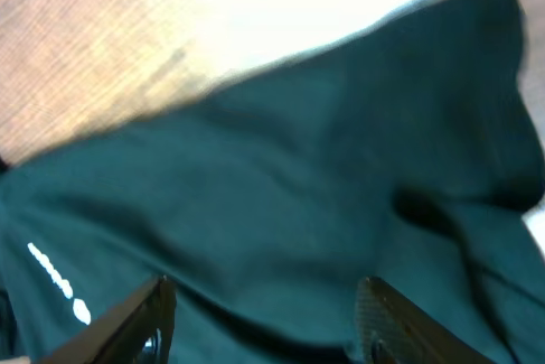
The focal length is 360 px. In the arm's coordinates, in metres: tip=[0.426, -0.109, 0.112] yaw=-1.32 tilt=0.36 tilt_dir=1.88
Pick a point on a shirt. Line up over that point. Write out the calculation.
Shirt: pixel (301, 163)
Spot straight below the gripper: (342, 138)
Offset right in the picture ≈ -0.021 m
Offset up in the picture ≈ -0.018 m
Picture right, in the arm's axes = (cos(yaw), sin(yaw)) = (cos(-1.32), sin(-1.32)) = (0.248, -0.969)
Picture up, in the arm's axes = (-sin(yaw), cos(yaw)) = (0.969, 0.248)
Move = offset right * picture right + offset up * picture up = -0.021 * (0.248, -0.969) + (-0.018) * (0.969, 0.248) = (-0.023, 0.016) m
Target = tip + move = (0.426, -0.109) + (-0.023, 0.016) = (0.403, -0.093) m
Distance to move = sqrt((-0.023)^2 + 0.016^2) = 0.028 m
Lined up before the move (within 0.02 m)? 0.028 >= 0.02, so no
